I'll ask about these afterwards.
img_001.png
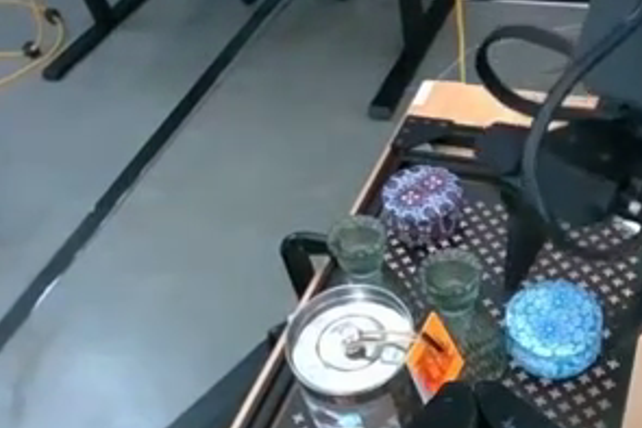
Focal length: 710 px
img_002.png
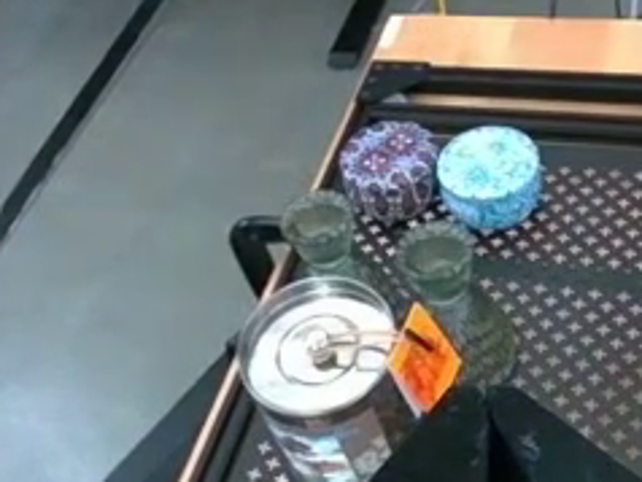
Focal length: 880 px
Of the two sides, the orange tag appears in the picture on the right.
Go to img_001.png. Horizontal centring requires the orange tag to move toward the left.
